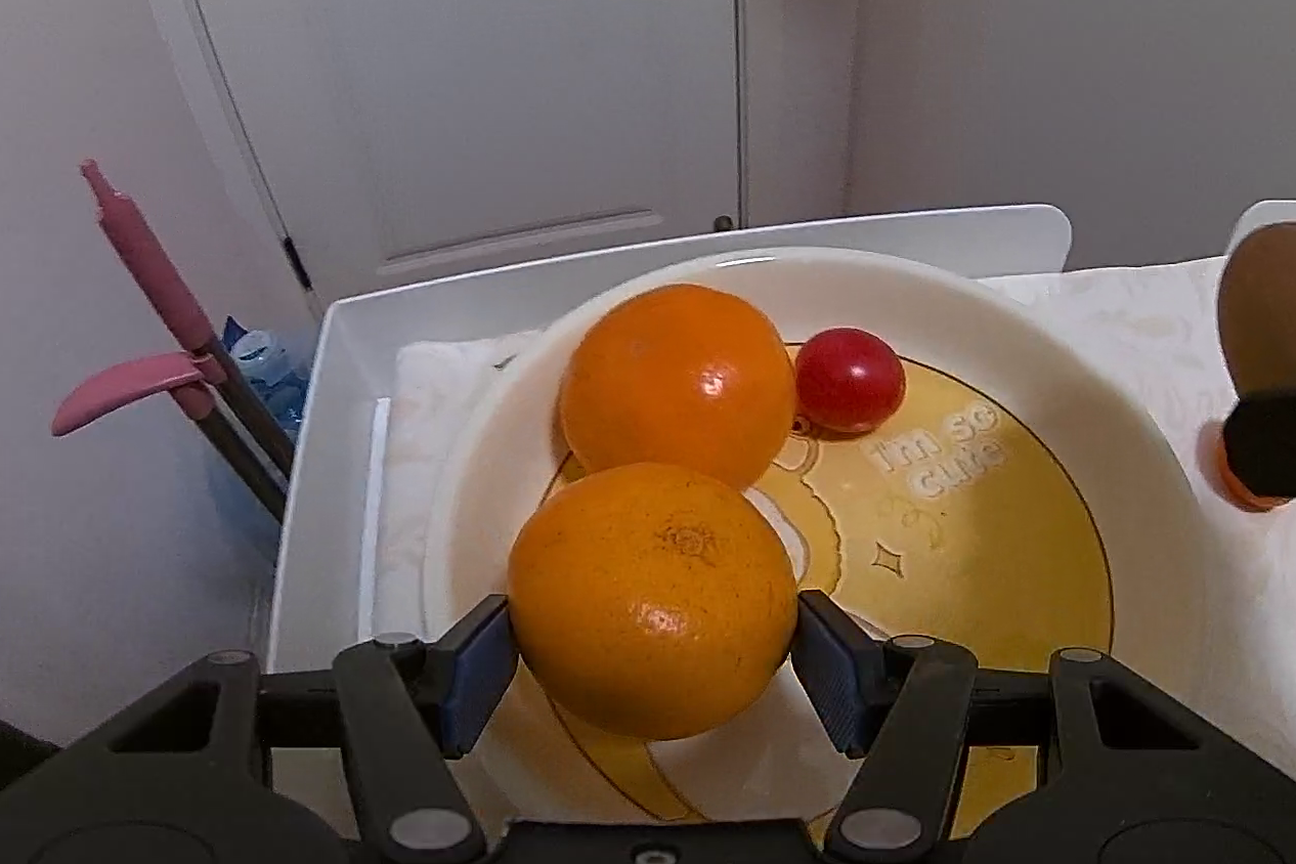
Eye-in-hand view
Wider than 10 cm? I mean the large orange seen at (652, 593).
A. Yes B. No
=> B
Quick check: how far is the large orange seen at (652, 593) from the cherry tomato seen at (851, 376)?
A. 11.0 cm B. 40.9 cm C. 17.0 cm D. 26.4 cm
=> A
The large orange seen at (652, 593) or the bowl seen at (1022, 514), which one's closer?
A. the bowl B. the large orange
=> B
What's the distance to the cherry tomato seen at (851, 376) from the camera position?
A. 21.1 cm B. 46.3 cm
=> A
